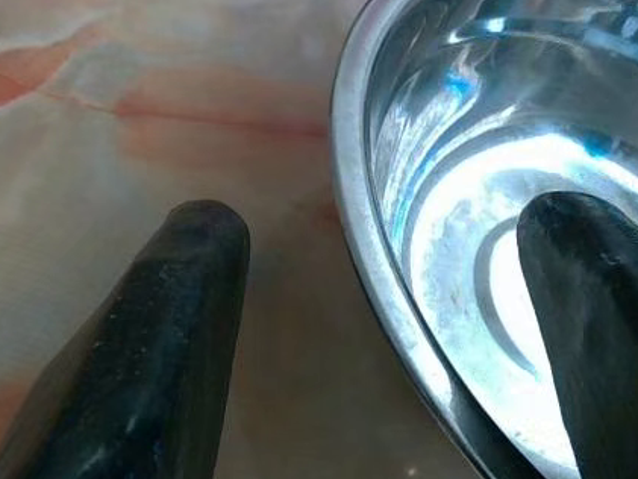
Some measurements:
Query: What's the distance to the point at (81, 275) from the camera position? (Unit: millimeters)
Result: 119 millimeters
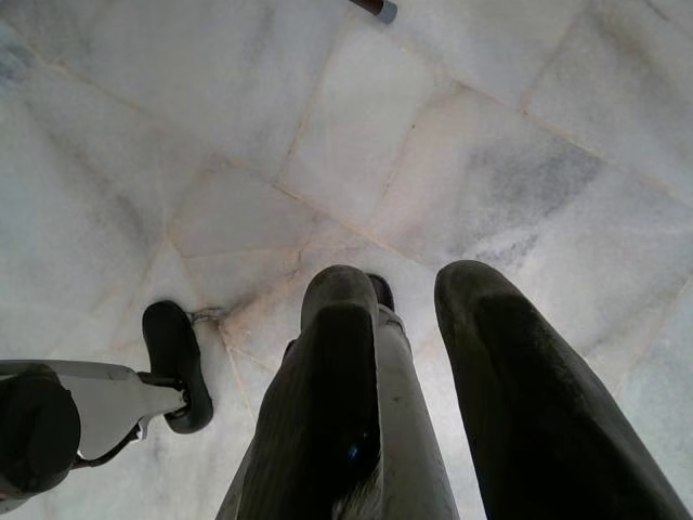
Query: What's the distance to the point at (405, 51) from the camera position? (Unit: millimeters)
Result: 601 millimeters
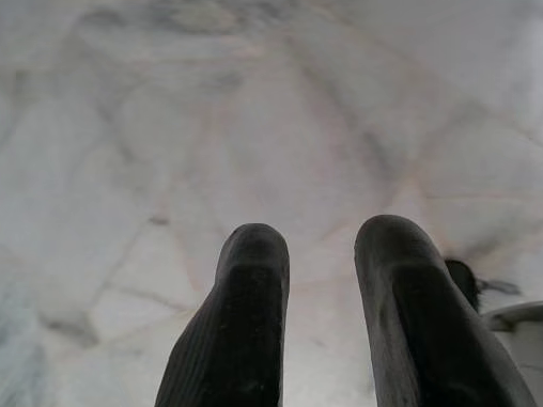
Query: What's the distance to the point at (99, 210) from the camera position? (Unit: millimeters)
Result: 795 millimeters
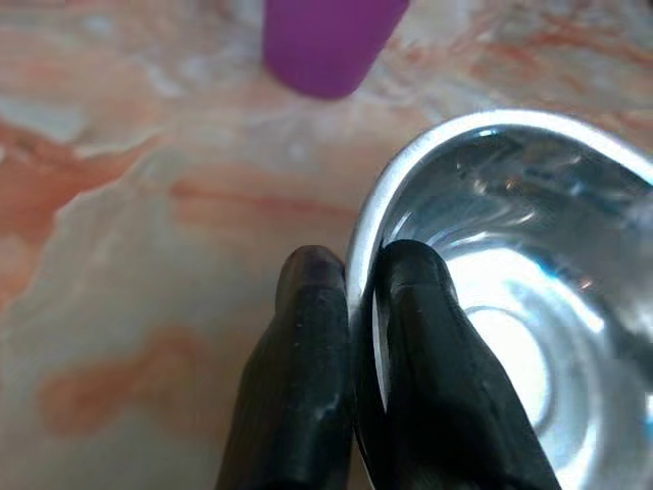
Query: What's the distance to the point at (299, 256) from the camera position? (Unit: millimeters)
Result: 97 millimeters
